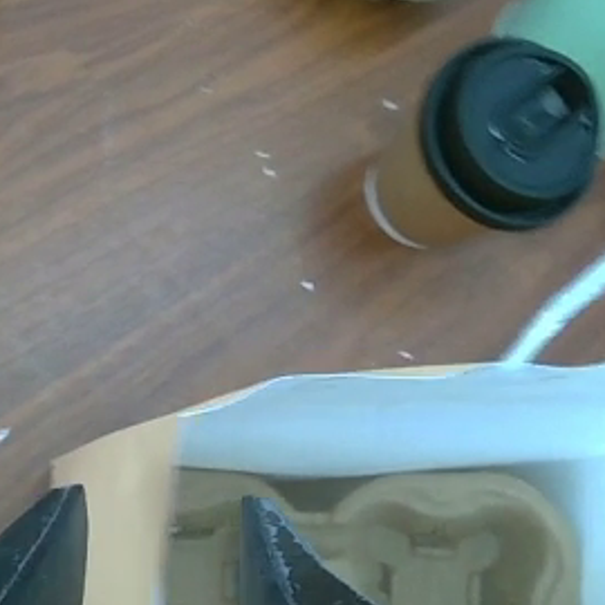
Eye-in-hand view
Query: Counting pixel columns from the left edge, does the takeout coffee come after the middle column?
Result: yes
Query: Was the camera aimed too far left to have the takeout coffee centred?
Result: yes
